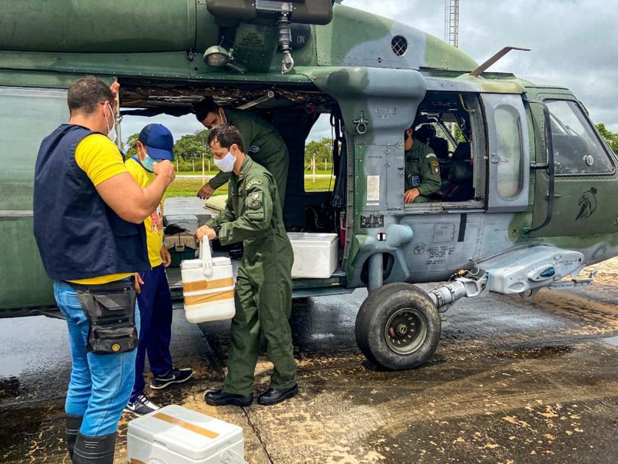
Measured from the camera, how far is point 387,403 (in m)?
4.20

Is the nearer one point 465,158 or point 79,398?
point 79,398

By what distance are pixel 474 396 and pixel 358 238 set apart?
62.5 inches

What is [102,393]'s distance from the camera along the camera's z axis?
8.89 ft

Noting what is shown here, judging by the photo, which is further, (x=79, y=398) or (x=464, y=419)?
(x=464, y=419)

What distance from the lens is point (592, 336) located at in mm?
5906

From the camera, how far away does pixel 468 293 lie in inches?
207

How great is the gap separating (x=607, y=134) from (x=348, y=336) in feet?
213

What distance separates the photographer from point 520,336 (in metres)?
5.91

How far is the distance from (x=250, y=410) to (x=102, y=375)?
1612 mm

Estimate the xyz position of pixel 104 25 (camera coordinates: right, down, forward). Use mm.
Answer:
(-1508, -1519, 4221)

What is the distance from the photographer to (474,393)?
14.4 ft

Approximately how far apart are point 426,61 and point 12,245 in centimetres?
405

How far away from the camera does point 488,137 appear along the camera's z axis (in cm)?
532

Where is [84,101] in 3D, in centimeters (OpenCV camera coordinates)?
(-107, -62, 273)

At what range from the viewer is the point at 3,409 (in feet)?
14.0

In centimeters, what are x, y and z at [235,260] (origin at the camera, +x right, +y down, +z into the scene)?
(-72, 28, 558)

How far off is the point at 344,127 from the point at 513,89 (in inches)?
71.6

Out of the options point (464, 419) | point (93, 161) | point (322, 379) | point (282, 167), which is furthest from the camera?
point (282, 167)

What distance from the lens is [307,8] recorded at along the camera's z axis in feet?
14.3

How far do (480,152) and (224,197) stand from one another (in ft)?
12.5

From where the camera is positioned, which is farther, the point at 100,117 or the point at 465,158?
the point at 465,158

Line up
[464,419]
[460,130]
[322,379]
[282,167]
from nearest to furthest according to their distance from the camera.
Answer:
[464,419]
[322,379]
[282,167]
[460,130]
